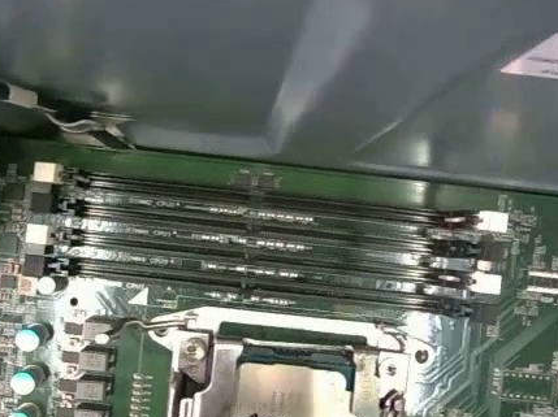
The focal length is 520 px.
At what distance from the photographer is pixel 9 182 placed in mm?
178

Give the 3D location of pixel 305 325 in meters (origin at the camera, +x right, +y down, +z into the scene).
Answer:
(0.009, 0.042, 0.184)

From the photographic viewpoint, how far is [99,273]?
17.8cm

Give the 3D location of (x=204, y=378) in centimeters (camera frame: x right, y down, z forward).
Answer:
(-2.6, 6.0, 17.6)

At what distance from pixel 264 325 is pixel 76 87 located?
3.98 inches

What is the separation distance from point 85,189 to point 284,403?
102mm

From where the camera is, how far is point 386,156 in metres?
0.169

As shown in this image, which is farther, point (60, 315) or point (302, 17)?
point (60, 315)

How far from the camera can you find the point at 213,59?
104 mm

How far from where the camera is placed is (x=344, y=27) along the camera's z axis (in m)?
0.083

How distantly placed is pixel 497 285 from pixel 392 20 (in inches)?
4.91

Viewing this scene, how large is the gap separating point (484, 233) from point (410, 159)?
0.122 feet

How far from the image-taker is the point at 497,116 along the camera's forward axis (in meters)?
0.116

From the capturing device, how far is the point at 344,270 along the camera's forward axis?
0.615ft

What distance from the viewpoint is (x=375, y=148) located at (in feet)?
0.525

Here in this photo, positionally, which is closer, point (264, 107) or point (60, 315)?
point (264, 107)

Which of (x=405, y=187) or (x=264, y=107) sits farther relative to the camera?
(x=405, y=187)

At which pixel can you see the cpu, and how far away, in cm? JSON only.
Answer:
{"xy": [298, 390], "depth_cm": 17.6}
